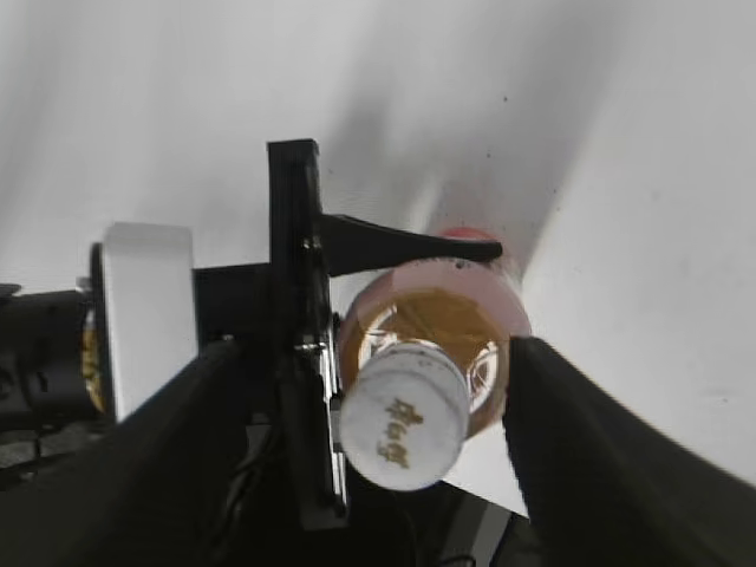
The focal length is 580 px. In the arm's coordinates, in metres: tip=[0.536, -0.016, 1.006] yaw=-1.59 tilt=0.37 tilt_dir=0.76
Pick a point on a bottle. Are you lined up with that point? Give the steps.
Bottle: pixel (444, 384)
Where the gripper would land: (376, 382)
Offset right in the image ≈ 0.014 m
Offset up in the image ≈ 0.000 m
Image right, in the arm's axes = (cos(yaw), sin(yaw)) = (cos(-1.59), sin(-1.59)) = (-0.019, -1.000)
Image up, in the arm's axes = (-sin(yaw), cos(yaw)) = (1.000, -0.019)
Move = offset right × image right + offset up × image up = 0.014 × (-0.019, -1.000) + 0.000 × (1.000, -0.019) = (0.000, -0.014) m
Goal = tip + move = (0.536, -0.016) + (0.000, -0.014) = (0.536, -0.030) m
Distance to move = √(0.000² + (-0.014)²) = 0.014 m
Lined up (within 0.02 m)? 0.014 < 0.02, so yes
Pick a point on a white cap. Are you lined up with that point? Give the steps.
White cap: pixel (405, 410)
Where the gripper would land: (376, 382)
Offset right in the image ≈ 0.006 m
Offset up in the image ≈ -0.005 m
Image right, in the arm's axes = (cos(yaw), sin(yaw)) = (cos(-1.59), sin(-1.59)) = (-0.019, -1.000)
Image up, in the arm's axes = (-sin(yaw), cos(yaw)) = (1.000, -0.019)
Move = offset right × image right + offset up × image up = 0.006 × (-0.019, -1.000) + (-0.005) × (1.000, -0.019) = (-0.005, -0.006) m
Goal = tip + move = (0.536, -0.016) + (-0.005, -0.006) = (0.531, -0.022) m
Distance to move = √((-0.005)² + (-0.006)²) = 0.008 m
Lined up (within 0.02 m)? 0.008 < 0.02, so yes
